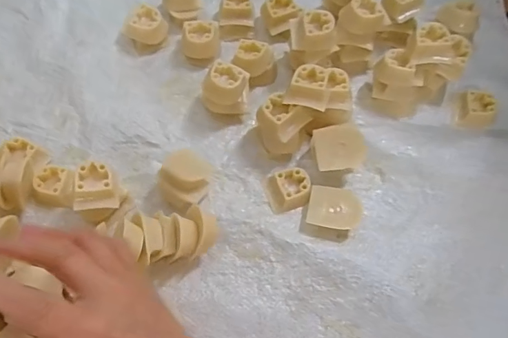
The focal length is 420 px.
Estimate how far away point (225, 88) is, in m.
0.397
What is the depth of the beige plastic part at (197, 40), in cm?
45.2
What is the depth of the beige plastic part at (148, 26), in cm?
45.7
